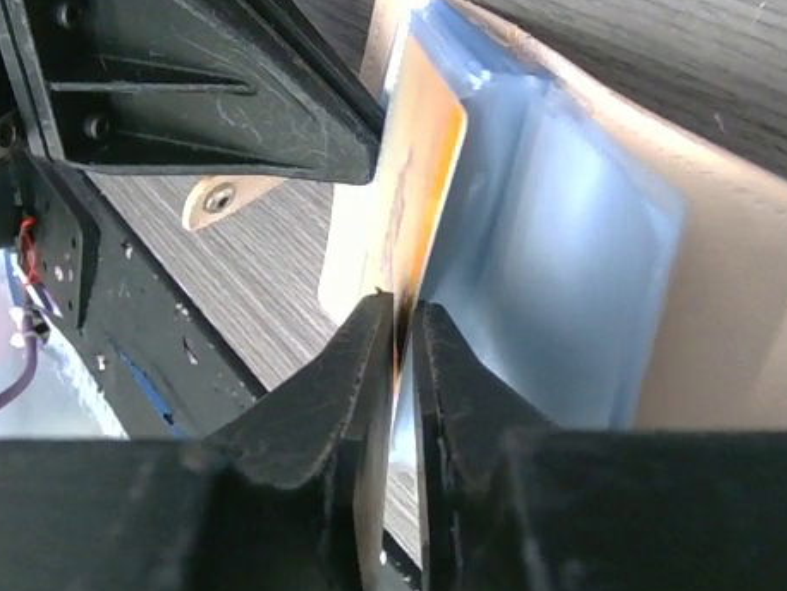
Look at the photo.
Forward gap along the approach axis between gripper tips and the tan-orange credit card? Give it in cm. Digits only.
=> 2.8
